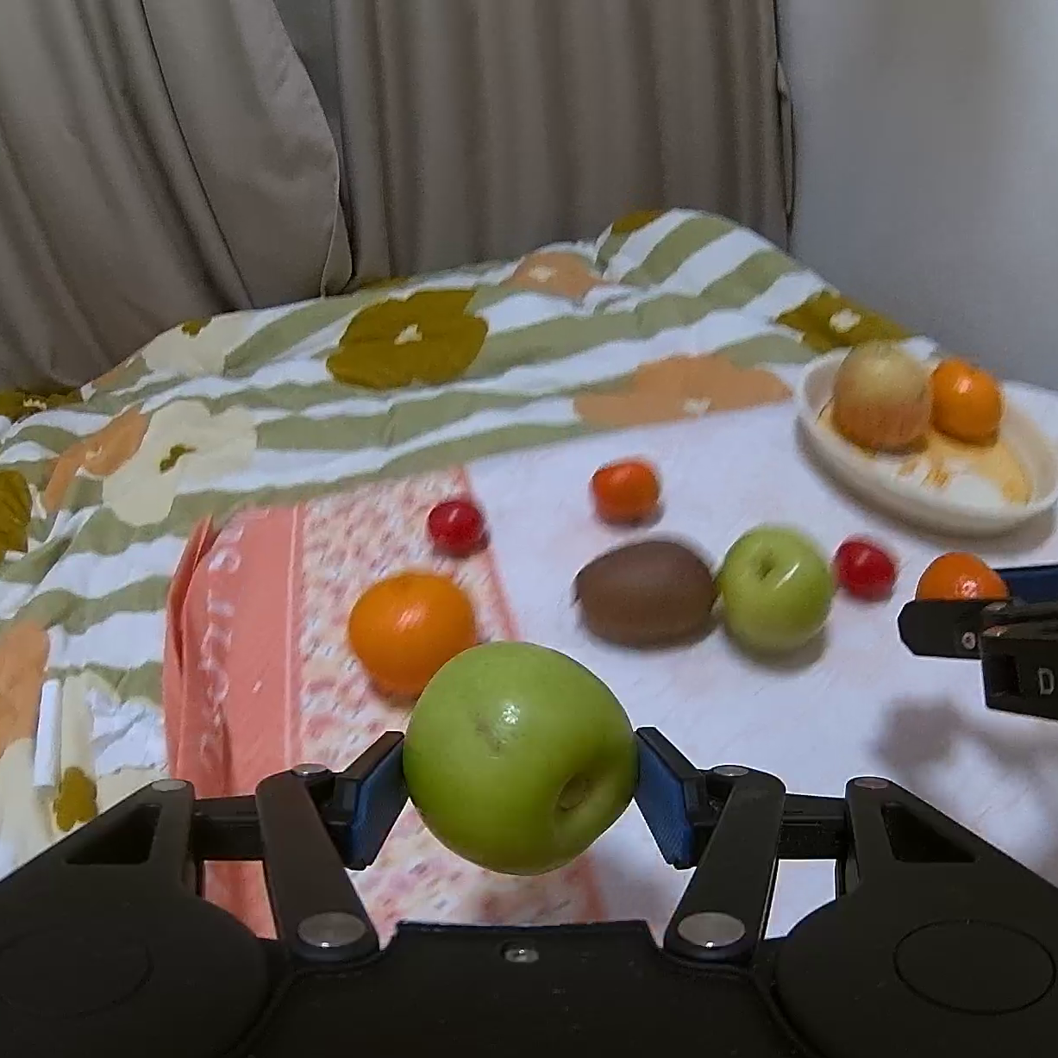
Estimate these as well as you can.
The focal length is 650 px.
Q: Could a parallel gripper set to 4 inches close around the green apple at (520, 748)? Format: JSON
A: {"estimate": true}
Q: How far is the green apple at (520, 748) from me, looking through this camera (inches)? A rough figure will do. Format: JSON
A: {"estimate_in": 5}
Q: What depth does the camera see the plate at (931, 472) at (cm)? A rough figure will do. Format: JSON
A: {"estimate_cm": 35}
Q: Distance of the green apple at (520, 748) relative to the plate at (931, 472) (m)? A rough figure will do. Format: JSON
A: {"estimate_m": 0.37}
